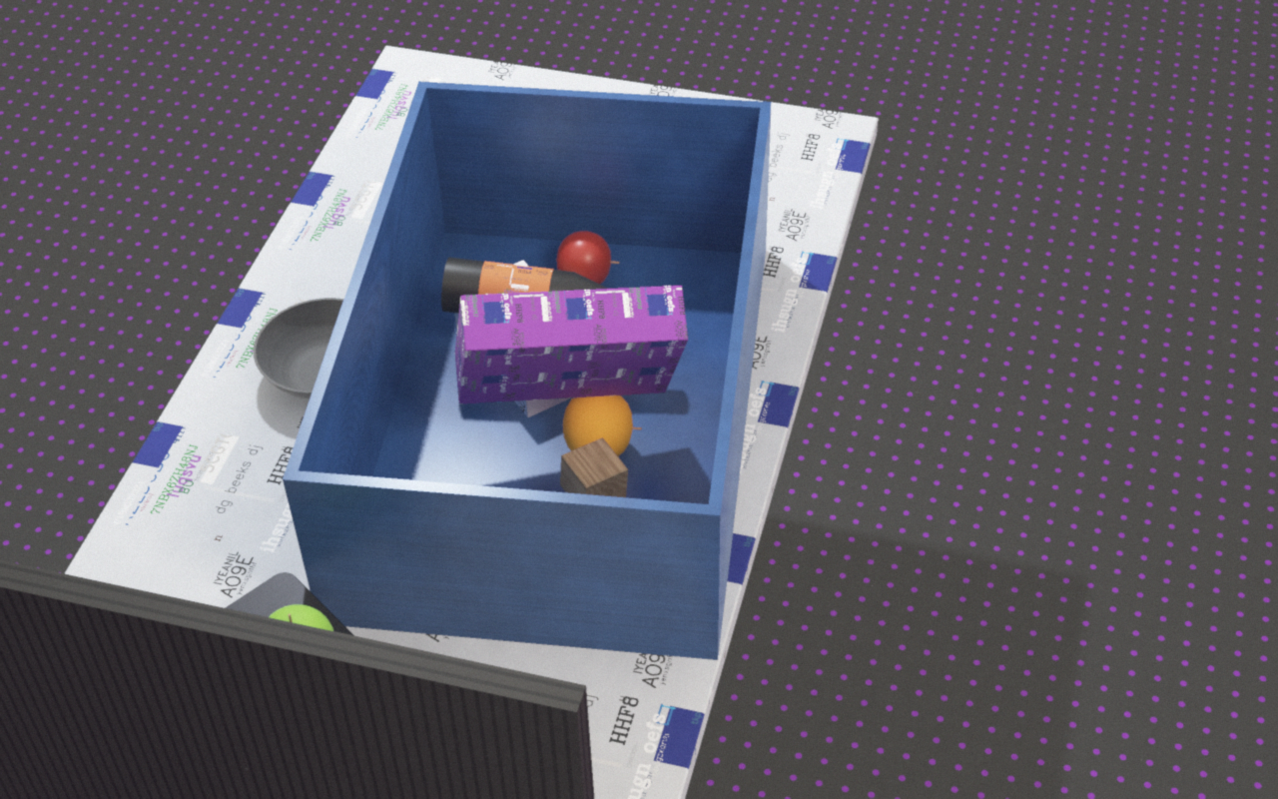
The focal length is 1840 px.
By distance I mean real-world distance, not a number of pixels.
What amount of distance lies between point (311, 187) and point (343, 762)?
1.21 m

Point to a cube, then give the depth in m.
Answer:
(593, 470), 1.811 m

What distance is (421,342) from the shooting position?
2100mm

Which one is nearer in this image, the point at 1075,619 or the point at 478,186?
the point at 478,186

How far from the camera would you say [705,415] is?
2010 mm

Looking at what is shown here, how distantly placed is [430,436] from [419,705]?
0.87 m

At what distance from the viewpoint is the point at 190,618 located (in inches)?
45.65

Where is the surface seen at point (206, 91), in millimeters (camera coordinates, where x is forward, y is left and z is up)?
(3616, 852, 607)

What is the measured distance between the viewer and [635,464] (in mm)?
1964

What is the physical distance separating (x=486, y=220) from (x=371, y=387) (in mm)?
357

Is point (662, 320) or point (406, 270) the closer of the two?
point (662, 320)

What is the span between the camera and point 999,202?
333.5cm

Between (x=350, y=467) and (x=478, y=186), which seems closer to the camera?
(x=350, y=467)

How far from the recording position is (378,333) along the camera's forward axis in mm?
1939

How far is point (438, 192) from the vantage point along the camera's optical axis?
217.5 centimetres

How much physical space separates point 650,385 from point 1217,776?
43.86 inches

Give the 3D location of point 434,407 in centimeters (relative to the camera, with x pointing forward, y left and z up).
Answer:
(202.8, 22.5, -0.9)

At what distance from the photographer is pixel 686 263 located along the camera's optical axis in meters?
2.18
